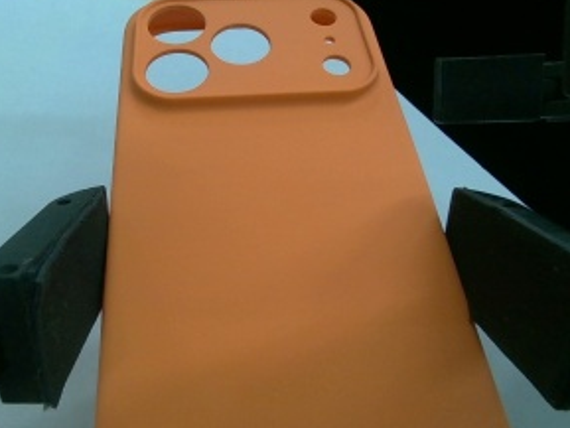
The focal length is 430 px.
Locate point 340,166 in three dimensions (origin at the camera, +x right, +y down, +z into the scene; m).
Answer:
(0.012, -0.010, 0.095)

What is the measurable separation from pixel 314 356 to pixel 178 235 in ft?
0.111

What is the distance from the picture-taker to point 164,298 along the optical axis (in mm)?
77

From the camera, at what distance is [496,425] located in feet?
0.249

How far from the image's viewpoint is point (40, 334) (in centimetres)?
6.0

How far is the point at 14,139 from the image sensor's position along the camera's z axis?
0.616 feet

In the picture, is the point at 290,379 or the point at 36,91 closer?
the point at 290,379

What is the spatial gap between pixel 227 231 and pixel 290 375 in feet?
0.094

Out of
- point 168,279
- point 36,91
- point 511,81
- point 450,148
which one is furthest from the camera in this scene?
point 450,148

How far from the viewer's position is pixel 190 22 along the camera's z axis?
12.0cm

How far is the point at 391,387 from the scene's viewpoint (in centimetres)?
7.6

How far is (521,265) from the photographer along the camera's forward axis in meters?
0.077

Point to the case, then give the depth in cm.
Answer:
(279, 237), 8.4 cm

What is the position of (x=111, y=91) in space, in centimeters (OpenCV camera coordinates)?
(-10.5, -7.4, 24.7)

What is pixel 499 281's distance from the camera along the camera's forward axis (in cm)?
8.2

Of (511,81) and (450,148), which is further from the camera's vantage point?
(450,148)
